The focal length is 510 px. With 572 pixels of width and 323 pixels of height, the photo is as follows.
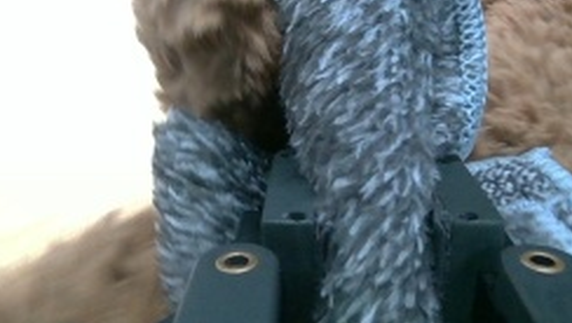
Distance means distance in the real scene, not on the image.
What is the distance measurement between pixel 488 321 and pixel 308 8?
0.06 m

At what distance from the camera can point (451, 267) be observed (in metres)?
0.08

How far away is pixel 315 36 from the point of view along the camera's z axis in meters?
0.09

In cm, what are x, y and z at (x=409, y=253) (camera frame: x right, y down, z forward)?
(2.0, 1.5, 7.9)

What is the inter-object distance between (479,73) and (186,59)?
2.35 inches

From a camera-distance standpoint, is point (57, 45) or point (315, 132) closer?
point (315, 132)

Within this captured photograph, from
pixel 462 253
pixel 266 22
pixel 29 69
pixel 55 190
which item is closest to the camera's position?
pixel 462 253

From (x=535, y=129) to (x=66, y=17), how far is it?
1.035 feet

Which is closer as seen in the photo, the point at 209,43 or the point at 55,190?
the point at 209,43

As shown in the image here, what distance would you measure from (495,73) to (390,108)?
77mm

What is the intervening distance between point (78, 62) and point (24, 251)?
0.14m

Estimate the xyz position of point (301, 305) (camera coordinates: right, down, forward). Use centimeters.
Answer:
(0.3, 2.4, 8.3)

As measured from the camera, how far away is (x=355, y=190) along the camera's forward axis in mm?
84

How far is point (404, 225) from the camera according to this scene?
81 mm

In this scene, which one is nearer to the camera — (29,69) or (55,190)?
(55,190)

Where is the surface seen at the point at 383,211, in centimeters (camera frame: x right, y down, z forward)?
(1.6, 0.8, 8.2)

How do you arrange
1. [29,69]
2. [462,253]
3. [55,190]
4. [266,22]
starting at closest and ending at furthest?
[462,253]
[266,22]
[55,190]
[29,69]

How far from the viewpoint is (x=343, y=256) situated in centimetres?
8.1

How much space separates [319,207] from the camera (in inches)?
3.42

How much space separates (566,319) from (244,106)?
70mm

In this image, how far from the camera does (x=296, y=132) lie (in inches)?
3.76

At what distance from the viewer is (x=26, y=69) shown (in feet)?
1.03

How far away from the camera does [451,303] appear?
0.259ft
